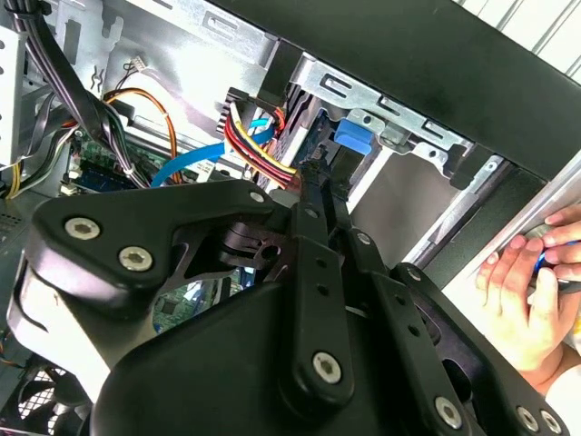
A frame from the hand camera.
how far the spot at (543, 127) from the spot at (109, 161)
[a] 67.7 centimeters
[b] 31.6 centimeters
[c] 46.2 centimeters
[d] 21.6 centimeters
b

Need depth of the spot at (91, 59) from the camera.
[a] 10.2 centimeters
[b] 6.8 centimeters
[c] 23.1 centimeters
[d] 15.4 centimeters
c

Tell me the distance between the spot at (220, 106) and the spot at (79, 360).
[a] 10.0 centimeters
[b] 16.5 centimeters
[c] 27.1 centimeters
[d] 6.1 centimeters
c

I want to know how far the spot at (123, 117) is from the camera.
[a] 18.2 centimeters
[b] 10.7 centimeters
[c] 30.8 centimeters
c

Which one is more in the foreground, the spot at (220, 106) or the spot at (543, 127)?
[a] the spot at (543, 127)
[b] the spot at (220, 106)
a

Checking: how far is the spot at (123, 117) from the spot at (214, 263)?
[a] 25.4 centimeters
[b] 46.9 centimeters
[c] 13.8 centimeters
a

